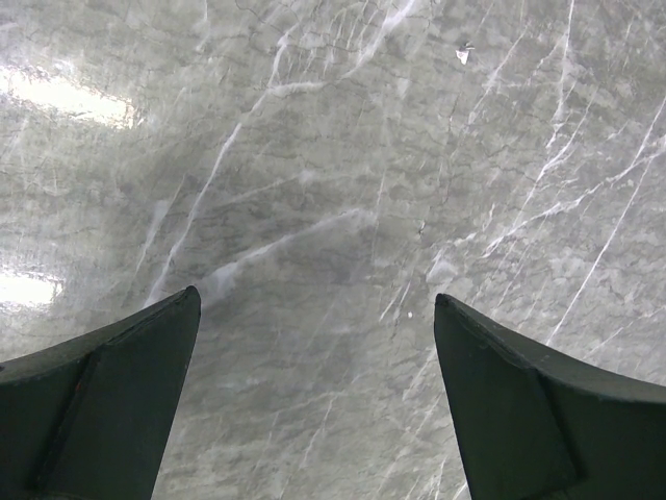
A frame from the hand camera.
Which is the more distant of point x=418, y=467 and point x=384, y=311?
A) point x=384, y=311
B) point x=418, y=467
B)
Depth-wise, which is further back, point x=347, y=373 or point x=231, y=152?
A) point x=347, y=373
B) point x=231, y=152
A)
Estimate the distance from the camera to point x=77, y=209.
A) 9.5 centimetres
B) 17.1 centimetres
B)
